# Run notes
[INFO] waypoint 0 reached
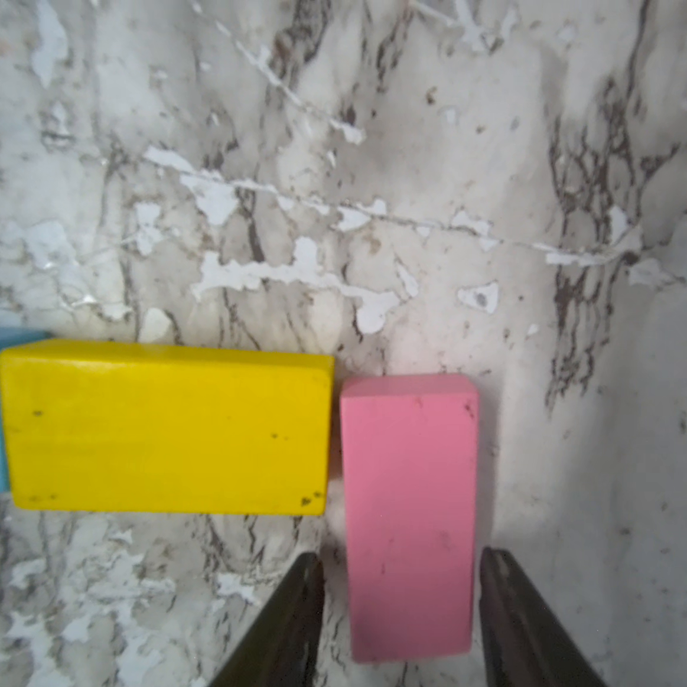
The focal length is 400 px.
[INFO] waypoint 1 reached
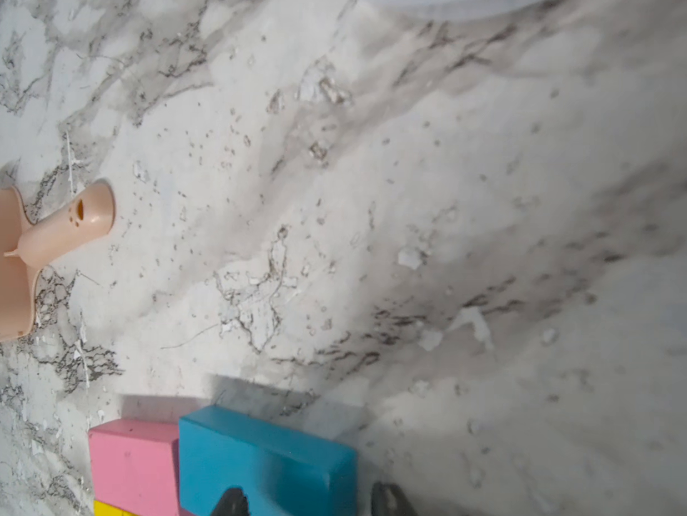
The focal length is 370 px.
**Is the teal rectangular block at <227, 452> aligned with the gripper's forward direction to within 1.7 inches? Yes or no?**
Yes

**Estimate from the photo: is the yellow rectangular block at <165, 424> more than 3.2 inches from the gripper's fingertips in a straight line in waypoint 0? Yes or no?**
No

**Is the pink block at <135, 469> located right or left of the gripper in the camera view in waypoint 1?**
Left

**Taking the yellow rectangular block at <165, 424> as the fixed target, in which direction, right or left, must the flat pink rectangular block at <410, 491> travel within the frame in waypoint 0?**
Left

